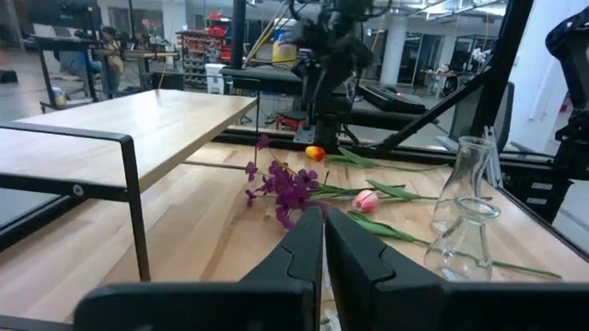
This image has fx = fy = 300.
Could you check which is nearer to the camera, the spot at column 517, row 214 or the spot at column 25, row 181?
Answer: spot at column 25, row 181
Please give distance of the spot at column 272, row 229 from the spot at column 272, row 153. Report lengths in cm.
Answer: 32.2
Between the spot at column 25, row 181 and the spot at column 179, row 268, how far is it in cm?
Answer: 18.0
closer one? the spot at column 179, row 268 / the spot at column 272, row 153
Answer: spot at column 179, row 268
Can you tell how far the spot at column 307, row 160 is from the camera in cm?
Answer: 69.3
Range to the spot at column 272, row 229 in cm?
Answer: 42.4
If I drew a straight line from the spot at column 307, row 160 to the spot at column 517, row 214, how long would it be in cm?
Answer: 41.8
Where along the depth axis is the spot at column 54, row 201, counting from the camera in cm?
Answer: 42.0
